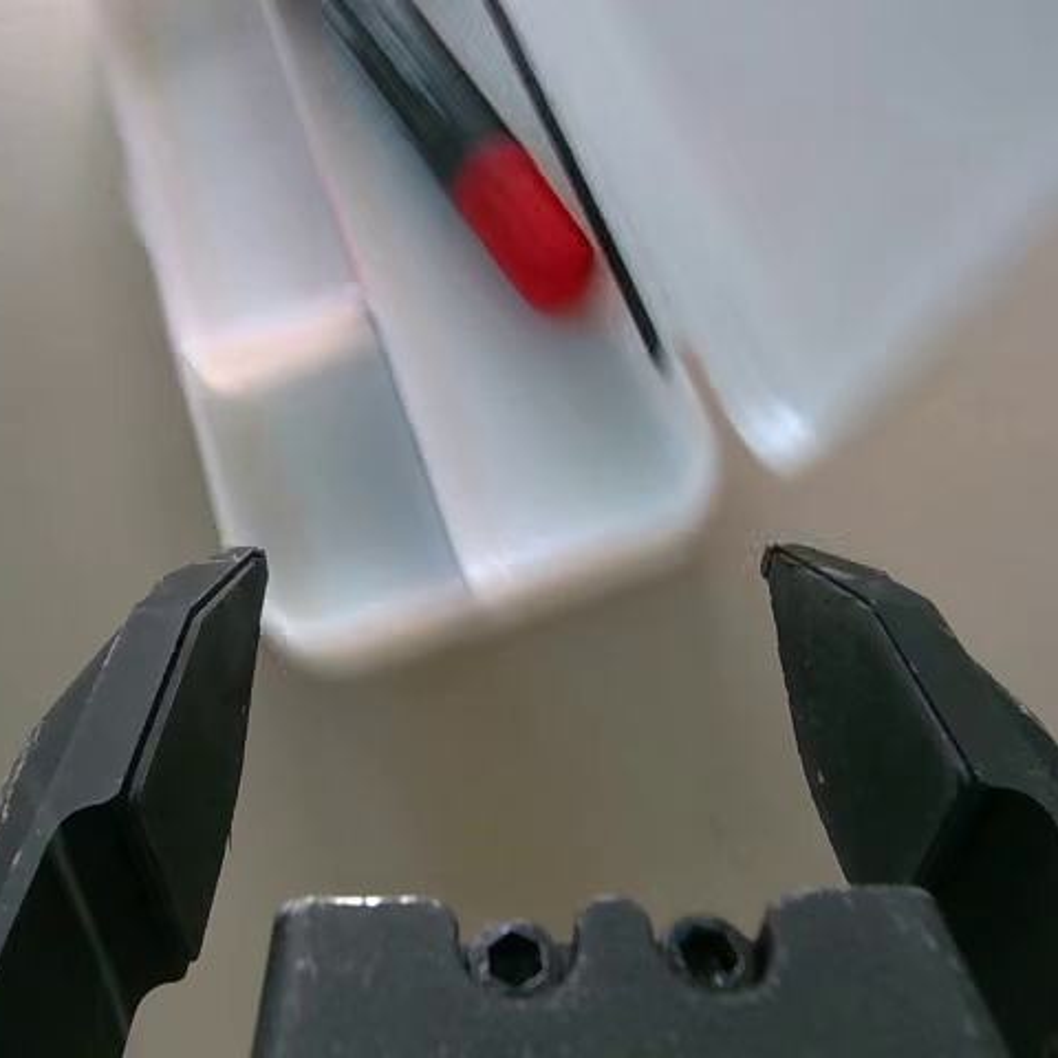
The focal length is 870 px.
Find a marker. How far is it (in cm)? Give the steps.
Pixel: (494, 186)
Edges: (430, 168), (500, 118)
Apparent size = √((500 − 430)² + (168 − 118)²) = 86 px
True size ≈ 1.6 cm
Distance = focal length × true size / apparent size = 870 × 1.6 / 86 = 16.2 cm
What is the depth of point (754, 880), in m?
0.127
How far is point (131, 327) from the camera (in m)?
0.173
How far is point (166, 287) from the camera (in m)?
0.166
